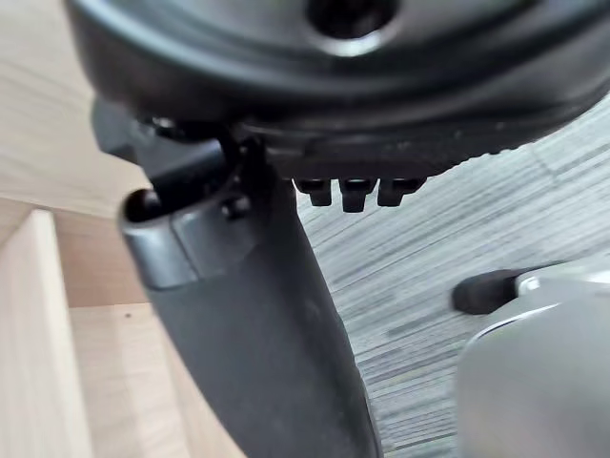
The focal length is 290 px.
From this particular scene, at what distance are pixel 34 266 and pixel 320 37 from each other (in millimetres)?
437

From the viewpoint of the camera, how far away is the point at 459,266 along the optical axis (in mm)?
542

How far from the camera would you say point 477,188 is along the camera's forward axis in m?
0.544

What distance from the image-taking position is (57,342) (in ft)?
1.010

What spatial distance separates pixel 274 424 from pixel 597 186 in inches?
25.01

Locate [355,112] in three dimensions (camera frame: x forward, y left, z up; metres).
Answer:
(0.049, -0.007, 0.020)

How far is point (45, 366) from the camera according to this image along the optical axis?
0.298 m

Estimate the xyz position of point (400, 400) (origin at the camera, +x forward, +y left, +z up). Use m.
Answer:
(0.562, -0.173, -0.328)

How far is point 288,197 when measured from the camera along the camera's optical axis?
0.213 feet

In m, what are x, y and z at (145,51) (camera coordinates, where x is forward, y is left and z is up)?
(0.040, 0.023, 0.025)

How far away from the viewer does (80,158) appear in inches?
12.63

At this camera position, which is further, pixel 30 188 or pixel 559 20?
pixel 30 188

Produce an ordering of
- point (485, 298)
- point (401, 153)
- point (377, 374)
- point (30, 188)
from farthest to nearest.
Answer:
1. point (377, 374)
2. point (485, 298)
3. point (30, 188)
4. point (401, 153)

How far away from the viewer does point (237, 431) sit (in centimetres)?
6.4

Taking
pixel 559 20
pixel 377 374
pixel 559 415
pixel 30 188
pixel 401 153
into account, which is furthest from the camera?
pixel 377 374

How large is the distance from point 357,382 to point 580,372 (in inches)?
6.33

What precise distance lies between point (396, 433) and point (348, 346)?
0.617 metres

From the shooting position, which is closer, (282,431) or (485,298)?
(282,431)

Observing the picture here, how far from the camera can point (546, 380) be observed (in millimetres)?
169

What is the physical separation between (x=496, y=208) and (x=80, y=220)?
2.188 ft

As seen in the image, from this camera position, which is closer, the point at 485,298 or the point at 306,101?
the point at 306,101

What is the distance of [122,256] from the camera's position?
0.527m

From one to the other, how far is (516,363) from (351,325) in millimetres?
455
